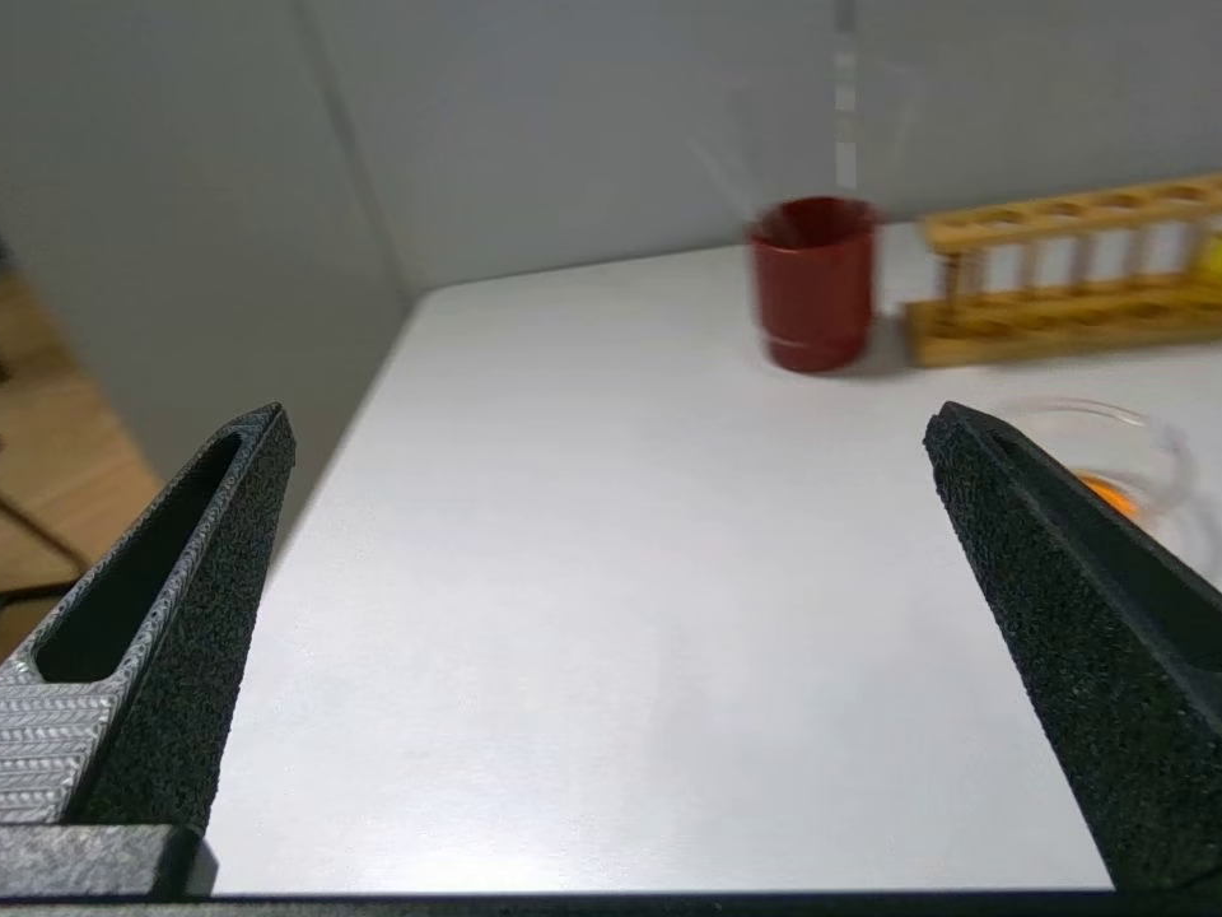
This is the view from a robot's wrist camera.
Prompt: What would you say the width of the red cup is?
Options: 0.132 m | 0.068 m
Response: 0.068 m

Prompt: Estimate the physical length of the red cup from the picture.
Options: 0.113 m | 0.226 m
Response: 0.113 m

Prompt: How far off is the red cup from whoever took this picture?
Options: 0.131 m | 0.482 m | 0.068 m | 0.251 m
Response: 0.482 m

